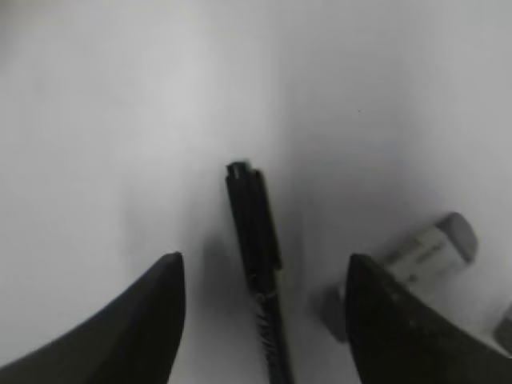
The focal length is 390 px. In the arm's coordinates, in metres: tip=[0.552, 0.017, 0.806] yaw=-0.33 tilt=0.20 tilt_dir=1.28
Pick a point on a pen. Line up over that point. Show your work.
Pen: at (258, 263)
Going straight down, the gripper lands at: (264, 257)
Offset right in the picture ≈ -0.001 m
Offset up in the picture ≈ -0.003 m
Picture right, in the arm's axes = (cos(yaw), sin(yaw)) = (cos(-0.33), sin(-0.33)) = (0.946, -0.324)
Picture up, in the arm's axes = (-sin(yaw), cos(yaw)) = (0.324, 0.946)
Move = offset right × picture right + offset up × picture up = -0.001 × (0.946, -0.324) + (-0.003) × (0.324, 0.946) = (-0.002, -0.003) m
New position = tip + move = (0.552, 0.017) + (-0.002, -0.003) = (0.550, 0.014) m
Length of the move = √((-0.002)² + (-0.003)²) = 0.004 m
Lined up already (within 0.02 m)? 0.004 < 0.02, so yes
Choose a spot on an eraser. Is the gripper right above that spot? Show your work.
Eraser: at (429, 250)
Going straight down, the gripper lands at: (264, 257)
Offset right in the picture ≈ 0.064 m
Offset up in the picture ≈ 0.003 m
Picture right, in the arm's axes = (cos(yaw), sin(yaw)) = (cos(-0.33), sin(-0.33)) = (0.946, -0.324)
Picture up, in the arm's axes = (-sin(yaw), cos(yaw)) = (0.324, 0.946)
Move = offset right × picture right + offset up × picture up = 0.064 × (0.946, -0.324) + 0.003 × (0.324, 0.946) = (0.062, -0.018) m
New position = tip + move = (0.552, 0.017) + (0.062, -0.018) = (0.614, -0.001) m
Length of the move = √(0.062² + (-0.018)²) = 0.065 m
Lined up (within 0.02 m)? 0.065 ≥ 0.02, so no
